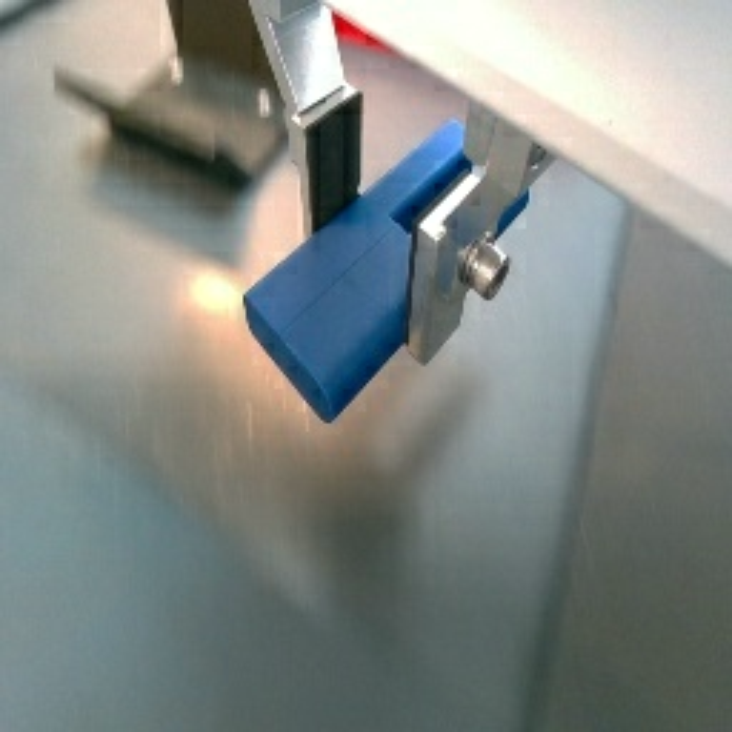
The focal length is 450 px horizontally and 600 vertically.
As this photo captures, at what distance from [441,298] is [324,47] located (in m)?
0.062

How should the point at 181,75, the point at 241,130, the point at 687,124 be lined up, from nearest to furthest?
1. the point at 687,124
2. the point at 241,130
3. the point at 181,75

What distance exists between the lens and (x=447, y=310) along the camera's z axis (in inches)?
4.74

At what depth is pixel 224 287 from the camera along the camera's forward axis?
232 millimetres

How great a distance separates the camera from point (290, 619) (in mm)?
144

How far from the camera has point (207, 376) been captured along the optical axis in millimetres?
206

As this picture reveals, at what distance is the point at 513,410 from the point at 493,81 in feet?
0.481

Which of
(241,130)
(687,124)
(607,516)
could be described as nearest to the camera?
(687,124)

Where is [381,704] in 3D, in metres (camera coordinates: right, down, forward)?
(0.007, 0.076, 0.132)

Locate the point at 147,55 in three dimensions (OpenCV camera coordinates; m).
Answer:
(-0.167, -0.186, 0.352)

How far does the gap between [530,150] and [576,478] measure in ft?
0.404

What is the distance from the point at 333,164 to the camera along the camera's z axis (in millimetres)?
135

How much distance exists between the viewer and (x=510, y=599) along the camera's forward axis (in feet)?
0.520

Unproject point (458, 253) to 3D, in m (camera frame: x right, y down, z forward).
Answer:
(0.025, -0.021, 0.110)

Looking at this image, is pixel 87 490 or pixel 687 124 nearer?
pixel 687 124

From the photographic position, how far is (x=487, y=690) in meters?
0.145

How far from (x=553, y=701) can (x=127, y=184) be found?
294 millimetres

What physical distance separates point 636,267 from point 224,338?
0.202 metres

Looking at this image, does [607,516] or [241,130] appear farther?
[241,130]

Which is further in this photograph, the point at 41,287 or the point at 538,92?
the point at 41,287

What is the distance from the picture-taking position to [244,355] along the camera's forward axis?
21.1 centimetres

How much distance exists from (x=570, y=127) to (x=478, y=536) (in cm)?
13.3

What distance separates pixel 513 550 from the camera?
167mm
